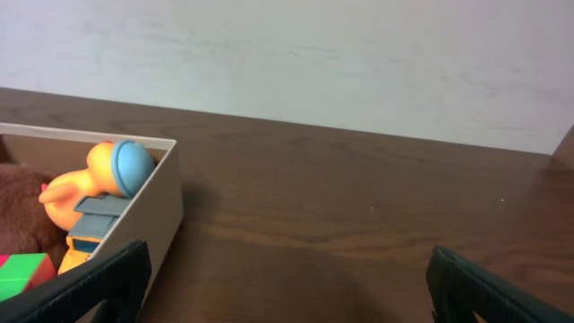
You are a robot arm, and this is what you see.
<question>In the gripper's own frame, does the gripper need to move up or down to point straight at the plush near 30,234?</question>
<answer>down</answer>
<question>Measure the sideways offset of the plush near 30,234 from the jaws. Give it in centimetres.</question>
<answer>left: 20.4</answer>
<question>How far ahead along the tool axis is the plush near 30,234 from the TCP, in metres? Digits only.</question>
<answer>0.112</answer>
